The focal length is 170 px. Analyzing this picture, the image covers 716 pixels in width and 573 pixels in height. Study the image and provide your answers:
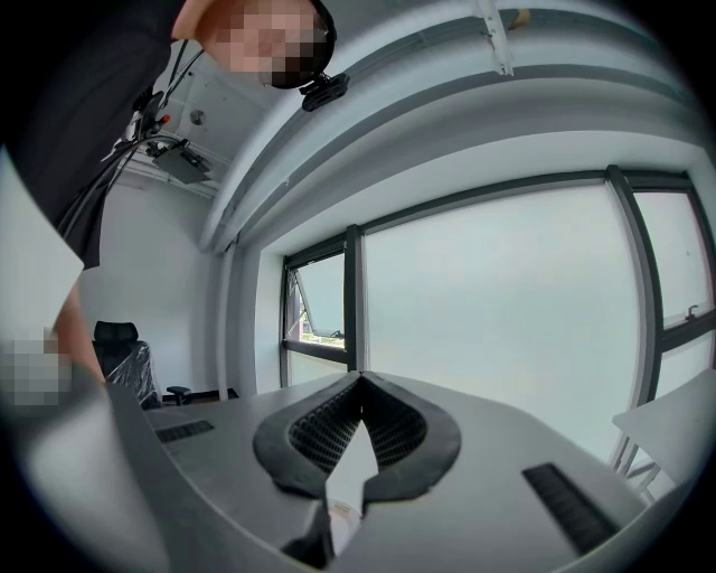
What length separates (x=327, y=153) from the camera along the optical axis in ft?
2.732

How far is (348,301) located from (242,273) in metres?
1.545

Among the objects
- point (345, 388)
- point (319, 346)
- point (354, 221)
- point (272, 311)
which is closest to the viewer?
point (345, 388)

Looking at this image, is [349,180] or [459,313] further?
[349,180]

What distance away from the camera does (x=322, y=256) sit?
135.8 cm

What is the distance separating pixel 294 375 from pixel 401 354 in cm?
113.1

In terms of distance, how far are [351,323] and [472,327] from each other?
67.7cm

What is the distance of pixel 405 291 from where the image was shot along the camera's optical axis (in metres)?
0.963

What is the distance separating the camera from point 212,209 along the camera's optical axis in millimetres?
1119

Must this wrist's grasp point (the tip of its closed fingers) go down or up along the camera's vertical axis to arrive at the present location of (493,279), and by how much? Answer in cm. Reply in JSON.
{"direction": "up", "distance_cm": 9.0}

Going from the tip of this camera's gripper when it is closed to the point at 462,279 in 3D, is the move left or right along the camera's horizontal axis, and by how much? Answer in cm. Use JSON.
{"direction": "right", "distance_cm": 53.2}

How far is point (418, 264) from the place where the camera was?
934 mm

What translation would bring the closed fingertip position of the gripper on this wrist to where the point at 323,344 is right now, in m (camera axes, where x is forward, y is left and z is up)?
(1.426, 0.328, -0.487)

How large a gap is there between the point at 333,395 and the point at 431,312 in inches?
34.80

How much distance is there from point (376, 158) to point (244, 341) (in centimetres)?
197.8

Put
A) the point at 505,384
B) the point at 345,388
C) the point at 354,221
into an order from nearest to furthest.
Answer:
the point at 345,388
the point at 505,384
the point at 354,221

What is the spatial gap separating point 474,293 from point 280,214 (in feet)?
5.036

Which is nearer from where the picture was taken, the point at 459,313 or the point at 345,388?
the point at 345,388

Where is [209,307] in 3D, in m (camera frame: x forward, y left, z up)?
(1.785, 1.956, -0.266)

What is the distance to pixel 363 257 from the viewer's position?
113.8cm

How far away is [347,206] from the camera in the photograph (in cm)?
92.5

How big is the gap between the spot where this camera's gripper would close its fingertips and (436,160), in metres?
0.824

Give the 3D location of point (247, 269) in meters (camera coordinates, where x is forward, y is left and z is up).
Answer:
(1.683, 1.241, 0.197)

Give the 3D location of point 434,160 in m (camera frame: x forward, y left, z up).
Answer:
(0.583, -0.317, 0.533)

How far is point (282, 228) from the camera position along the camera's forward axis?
125.3 cm

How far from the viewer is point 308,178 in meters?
0.973

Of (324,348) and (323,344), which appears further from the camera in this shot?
(323,344)
